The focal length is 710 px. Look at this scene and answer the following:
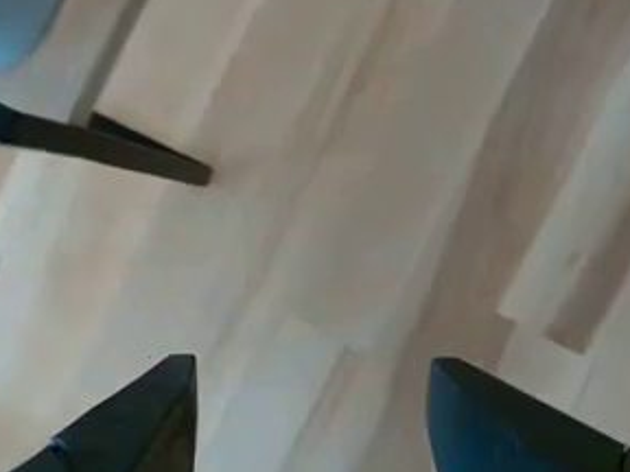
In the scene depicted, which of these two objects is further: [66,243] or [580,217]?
[66,243]

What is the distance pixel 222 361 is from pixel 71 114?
0.17 m

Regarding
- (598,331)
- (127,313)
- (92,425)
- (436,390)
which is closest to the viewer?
(92,425)

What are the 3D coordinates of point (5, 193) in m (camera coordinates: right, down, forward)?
(-0.175, -0.024, 0.388)

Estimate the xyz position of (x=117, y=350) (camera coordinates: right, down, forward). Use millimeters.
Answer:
(-106, 61, 369)

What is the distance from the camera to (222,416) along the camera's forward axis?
357mm

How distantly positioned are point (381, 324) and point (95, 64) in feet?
0.62

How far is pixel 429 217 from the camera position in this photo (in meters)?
0.35

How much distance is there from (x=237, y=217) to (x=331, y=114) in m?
0.07

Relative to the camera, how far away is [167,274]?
369 millimetres

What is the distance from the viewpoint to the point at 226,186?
0.37 metres

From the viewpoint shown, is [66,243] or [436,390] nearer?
[436,390]

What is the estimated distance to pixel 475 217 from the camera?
0.35 meters

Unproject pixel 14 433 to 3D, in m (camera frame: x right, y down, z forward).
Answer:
(-0.165, 0.109, 0.372)

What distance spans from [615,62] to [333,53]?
135 mm

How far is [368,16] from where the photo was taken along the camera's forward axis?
1.210 ft

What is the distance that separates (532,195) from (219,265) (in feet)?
0.52

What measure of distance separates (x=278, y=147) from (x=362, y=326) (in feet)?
0.33

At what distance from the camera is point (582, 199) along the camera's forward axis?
34.4cm

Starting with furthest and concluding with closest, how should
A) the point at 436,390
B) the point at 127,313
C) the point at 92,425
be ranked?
1. the point at 127,313
2. the point at 436,390
3. the point at 92,425

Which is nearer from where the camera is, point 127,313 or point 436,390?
point 436,390

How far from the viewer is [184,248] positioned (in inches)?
14.55

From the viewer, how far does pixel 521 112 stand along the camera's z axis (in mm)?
352
